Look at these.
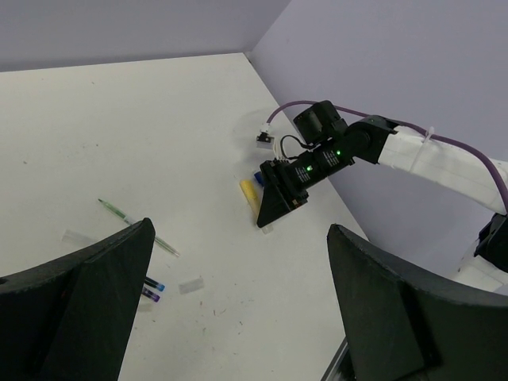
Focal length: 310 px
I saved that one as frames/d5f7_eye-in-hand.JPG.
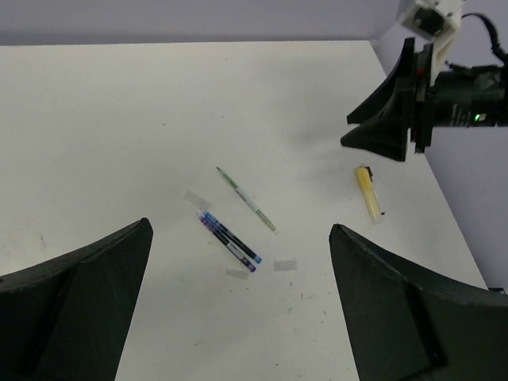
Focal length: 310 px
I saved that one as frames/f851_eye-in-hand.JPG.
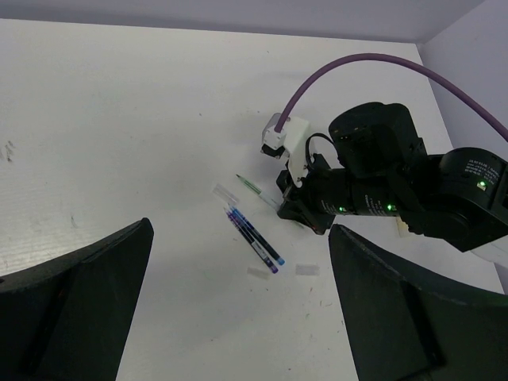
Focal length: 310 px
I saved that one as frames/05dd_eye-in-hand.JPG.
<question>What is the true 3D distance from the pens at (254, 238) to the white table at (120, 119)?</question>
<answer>~251 millimeters</answer>
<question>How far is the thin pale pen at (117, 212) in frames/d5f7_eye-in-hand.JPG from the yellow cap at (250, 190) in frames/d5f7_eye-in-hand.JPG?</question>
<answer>~272 millimeters</answer>
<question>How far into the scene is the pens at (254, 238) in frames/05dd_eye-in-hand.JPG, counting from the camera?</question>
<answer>~459 millimeters</answer>
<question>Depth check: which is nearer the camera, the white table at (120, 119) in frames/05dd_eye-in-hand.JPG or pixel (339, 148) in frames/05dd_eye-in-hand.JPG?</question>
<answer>pixel (339, 148) in frames/05dd_eye-in-hand.JPG</answer>
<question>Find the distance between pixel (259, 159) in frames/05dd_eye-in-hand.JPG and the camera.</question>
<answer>~498 millimeters</answer>
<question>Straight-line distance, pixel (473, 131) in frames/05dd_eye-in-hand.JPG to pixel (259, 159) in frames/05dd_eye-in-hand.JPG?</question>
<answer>~573 millimeters</answer>
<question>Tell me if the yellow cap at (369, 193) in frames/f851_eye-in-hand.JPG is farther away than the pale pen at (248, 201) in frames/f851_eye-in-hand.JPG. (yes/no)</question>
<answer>yes</answer>
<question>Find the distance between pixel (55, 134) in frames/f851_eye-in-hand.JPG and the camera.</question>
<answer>~406 millimeters</answer>
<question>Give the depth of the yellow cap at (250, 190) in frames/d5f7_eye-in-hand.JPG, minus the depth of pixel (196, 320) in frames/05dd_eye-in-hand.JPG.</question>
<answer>240 millimeters</answer>
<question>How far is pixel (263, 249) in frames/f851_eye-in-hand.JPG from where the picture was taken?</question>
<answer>~494 millimeters</answer>
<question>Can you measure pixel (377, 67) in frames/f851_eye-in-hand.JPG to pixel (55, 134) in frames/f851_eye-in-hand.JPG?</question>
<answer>~733 millimeters</answer>
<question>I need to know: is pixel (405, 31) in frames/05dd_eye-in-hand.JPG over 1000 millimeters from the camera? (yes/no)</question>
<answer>no</answer>
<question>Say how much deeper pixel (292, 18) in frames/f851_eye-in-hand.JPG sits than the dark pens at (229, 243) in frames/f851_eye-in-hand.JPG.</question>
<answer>~140 millimeters</answer>
